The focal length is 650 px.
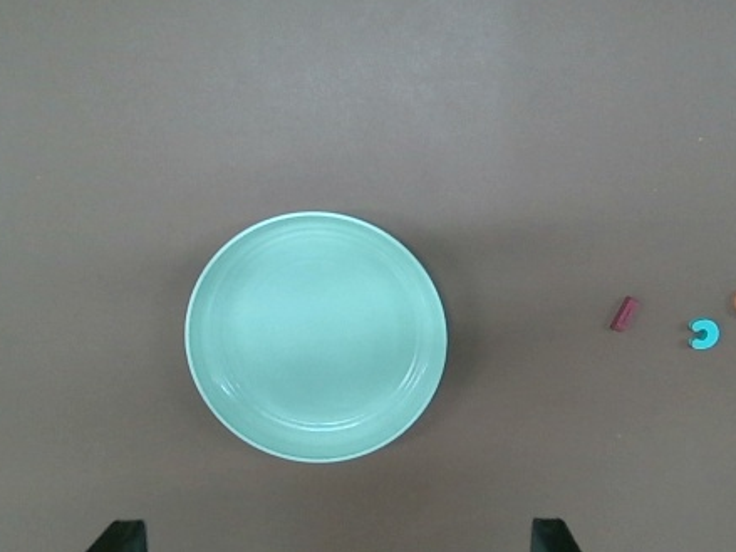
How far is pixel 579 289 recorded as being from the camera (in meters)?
0.507

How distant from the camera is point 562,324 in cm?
51.3

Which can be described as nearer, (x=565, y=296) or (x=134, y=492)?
(x=565, y=296)

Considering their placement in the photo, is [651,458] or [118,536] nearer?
[118,536]

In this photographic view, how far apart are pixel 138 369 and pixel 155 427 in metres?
0.050

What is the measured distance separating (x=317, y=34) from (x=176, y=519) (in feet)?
1.338

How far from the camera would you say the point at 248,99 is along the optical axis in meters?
0.483

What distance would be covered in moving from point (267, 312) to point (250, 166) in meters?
0.112

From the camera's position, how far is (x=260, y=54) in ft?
1.564

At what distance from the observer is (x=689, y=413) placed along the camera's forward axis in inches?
20.71

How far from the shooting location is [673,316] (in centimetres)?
51.0

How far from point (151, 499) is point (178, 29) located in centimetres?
37.5

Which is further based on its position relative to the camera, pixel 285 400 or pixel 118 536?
pixel 285 400

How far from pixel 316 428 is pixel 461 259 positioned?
0.178 meters

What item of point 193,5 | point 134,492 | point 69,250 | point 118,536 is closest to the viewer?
point 118,536

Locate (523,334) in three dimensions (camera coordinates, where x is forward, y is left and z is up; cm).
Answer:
(51.5, -12.4, -4.7)

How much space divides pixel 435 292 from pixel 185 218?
198mm

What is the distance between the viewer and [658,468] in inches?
21.08

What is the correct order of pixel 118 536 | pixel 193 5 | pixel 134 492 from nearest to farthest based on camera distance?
pixel 118 536
pixel 193 5
pixel 134 492

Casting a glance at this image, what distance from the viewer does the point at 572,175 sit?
491 millimetres

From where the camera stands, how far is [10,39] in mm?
476

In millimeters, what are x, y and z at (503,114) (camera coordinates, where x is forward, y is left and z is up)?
(483, -101, 120)

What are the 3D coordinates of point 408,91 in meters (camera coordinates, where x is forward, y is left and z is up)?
(0.481, -0.030, 0.136)
